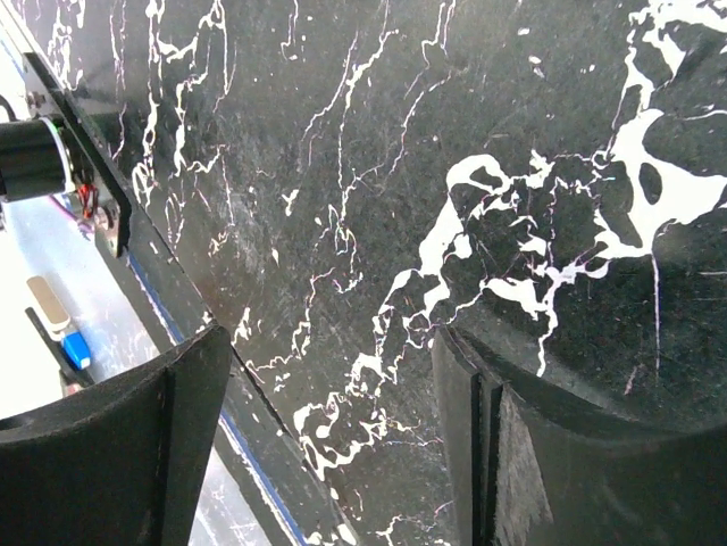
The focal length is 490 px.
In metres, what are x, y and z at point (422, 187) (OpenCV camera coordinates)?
(0.020, -0.029, 0.169)

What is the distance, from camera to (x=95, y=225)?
1.414 feet

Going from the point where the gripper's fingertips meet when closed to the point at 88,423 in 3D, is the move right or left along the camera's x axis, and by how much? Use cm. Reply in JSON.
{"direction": "left", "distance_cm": 3.1}

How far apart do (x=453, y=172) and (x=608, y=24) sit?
57 mm

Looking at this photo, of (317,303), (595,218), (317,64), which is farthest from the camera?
(317,303)

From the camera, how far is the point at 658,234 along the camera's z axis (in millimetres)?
121

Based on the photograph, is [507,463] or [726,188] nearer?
[507,463]

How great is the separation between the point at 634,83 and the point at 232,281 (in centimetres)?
22.8

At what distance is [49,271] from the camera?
0.690 meters

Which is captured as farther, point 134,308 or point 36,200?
point 36,200

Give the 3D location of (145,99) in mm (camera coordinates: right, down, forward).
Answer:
(-133, -105, 298)

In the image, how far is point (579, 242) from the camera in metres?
0.136

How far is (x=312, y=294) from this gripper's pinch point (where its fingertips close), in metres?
0.087

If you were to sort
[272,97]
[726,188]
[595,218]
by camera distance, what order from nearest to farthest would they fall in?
[726,188]
[595,218]
[272,97]

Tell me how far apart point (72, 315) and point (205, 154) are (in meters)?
0.534

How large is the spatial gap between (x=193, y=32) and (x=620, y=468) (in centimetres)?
25.8

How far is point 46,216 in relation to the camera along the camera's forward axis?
23.47 inches

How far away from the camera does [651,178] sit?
119 mm

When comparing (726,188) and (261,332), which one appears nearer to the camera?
(726,188)

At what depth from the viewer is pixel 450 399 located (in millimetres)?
125

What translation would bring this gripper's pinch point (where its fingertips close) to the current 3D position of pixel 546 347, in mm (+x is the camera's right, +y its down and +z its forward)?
(67, 4, 4)

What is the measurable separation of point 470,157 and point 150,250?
0.306m

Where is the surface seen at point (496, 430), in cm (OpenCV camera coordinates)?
(2.3, 2.8, 8.6)

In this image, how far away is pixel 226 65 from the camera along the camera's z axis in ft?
0.747

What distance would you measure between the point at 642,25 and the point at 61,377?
85.3 cm

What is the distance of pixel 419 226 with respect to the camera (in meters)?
0.175

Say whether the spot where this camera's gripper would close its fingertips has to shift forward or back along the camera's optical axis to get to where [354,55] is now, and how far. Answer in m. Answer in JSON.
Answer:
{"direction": "forward", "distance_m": 0.023}
